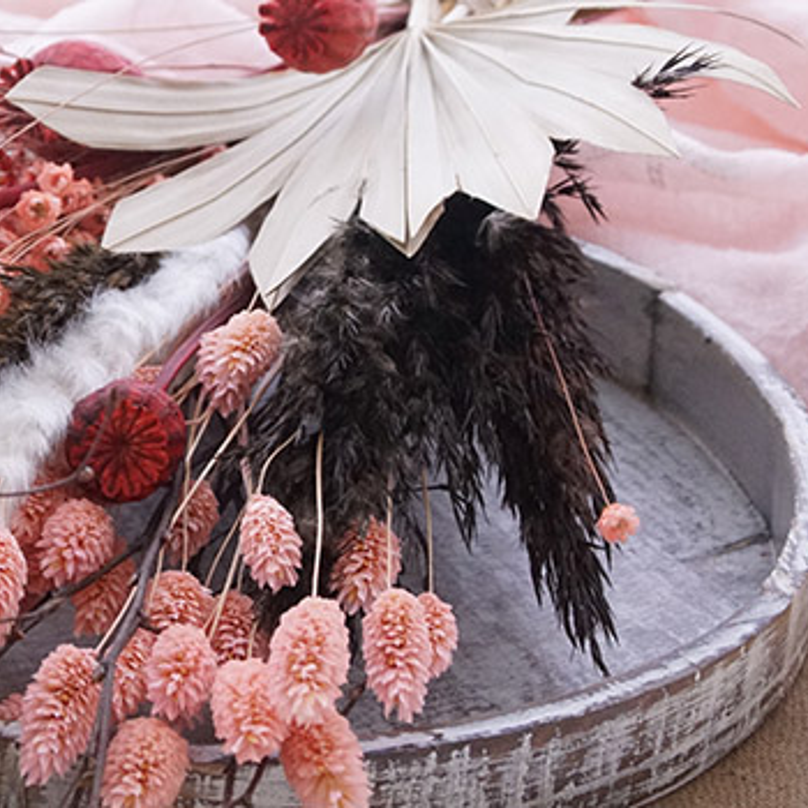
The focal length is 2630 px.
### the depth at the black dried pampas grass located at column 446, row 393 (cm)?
Maybe 70.9 cm.

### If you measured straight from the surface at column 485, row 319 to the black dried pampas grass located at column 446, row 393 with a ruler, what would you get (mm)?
That's roughly 25 mm.

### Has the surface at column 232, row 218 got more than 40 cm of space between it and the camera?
Yes.

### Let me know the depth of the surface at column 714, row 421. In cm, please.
Approximately 84.3 cm.

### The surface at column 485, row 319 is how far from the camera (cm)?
Depth: 71.9 cm.

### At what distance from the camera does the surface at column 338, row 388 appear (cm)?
68.2 cm.

